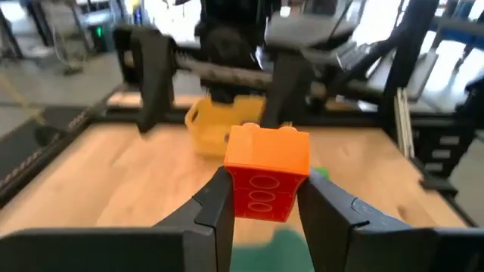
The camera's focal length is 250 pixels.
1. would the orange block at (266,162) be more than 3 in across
No
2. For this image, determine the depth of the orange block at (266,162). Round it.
Approximately 0.09 m.
